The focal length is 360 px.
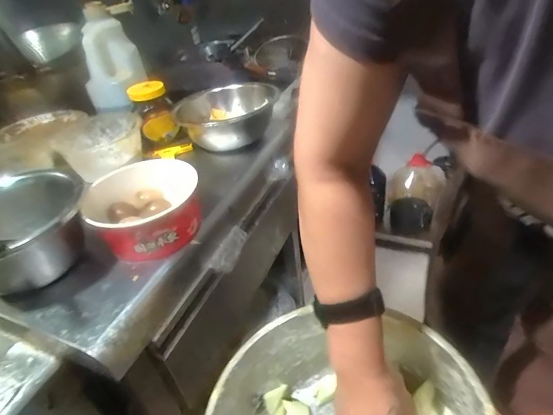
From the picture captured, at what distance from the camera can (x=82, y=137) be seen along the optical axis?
0.72 metres

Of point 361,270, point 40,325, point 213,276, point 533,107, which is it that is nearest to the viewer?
point 533,107

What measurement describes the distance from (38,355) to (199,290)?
20.5 centimetres

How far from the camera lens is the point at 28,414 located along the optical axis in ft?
1.34

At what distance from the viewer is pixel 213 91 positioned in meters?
0.78

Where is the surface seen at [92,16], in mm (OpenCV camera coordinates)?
(-360, -375, 702)

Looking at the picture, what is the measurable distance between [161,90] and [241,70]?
1.795ft

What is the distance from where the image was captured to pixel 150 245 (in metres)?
0.47

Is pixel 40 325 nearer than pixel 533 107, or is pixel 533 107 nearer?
pixel 533 107

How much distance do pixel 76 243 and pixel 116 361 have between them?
19.2cm

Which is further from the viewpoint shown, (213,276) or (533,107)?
(213,276)

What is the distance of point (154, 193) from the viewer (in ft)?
1.85

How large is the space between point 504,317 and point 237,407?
363 mm

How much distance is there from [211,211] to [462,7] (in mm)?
437

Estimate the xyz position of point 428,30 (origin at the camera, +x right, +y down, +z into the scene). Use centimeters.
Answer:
(9.1, -10.6, 21.5)

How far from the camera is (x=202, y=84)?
121.3cm

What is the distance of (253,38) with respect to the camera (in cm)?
152.8

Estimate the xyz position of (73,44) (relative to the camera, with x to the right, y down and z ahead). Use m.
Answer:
(-0.532, -0.428, 0.939)

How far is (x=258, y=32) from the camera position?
1.52 metres

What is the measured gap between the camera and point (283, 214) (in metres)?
0.77

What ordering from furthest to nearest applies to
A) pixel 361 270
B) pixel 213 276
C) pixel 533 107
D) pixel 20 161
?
pixel 20 161 > pixel 213 276 > pixel 361 270 > pixel 533 107

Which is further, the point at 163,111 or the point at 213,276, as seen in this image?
the point at 163,111

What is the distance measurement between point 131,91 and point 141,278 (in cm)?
41.4
